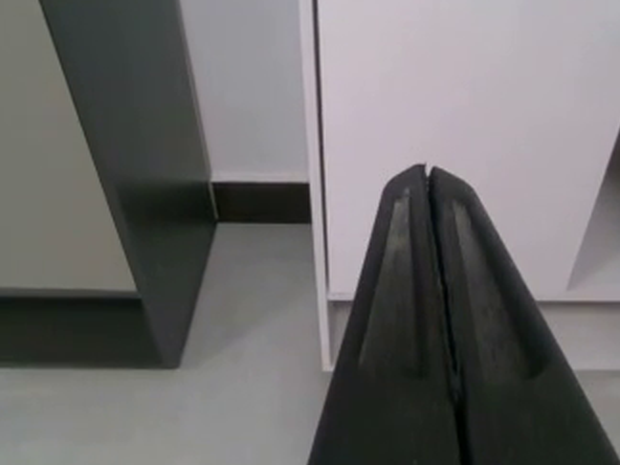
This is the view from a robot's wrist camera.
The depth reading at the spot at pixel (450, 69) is 51.8 cm.
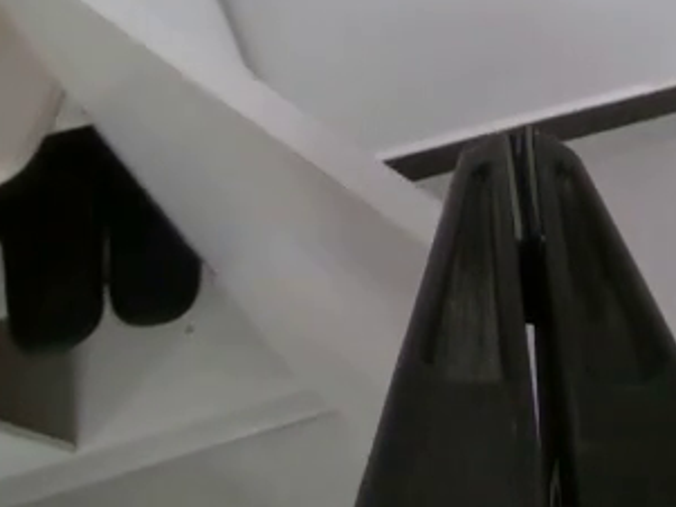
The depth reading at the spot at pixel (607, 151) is 103.9 cm.
